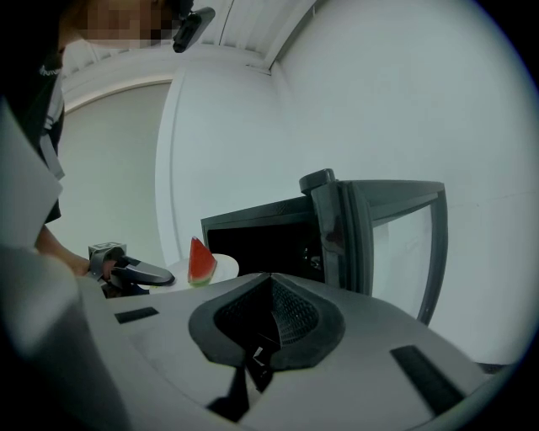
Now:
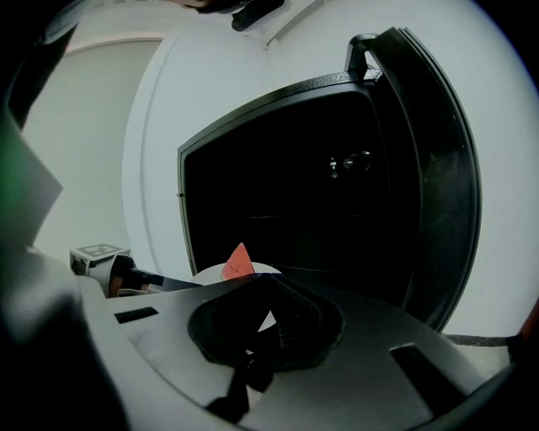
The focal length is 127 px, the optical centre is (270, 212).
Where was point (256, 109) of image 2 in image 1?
[244, 218]
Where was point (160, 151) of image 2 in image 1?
[188, 196]
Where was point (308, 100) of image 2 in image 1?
[274, 223]
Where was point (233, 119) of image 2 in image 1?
[232, 219]
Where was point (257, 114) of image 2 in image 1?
[245, 223]
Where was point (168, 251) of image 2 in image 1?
hidden
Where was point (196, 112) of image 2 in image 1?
[214, 157]
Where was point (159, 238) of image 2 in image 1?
hidden
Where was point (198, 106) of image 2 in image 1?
[215, 151]
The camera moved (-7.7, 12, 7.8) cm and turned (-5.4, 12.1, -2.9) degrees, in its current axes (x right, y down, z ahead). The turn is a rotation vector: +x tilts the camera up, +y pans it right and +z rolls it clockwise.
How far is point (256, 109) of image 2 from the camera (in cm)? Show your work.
In image 1: (244, 218)
Lens distortion: too large to triangulate
Depth by eye: about 13.8 cm
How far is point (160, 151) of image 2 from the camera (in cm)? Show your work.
In image 1: (188, 196)
Lens distortion: too large to triangulate
Depth by eye: about 46.8 cm
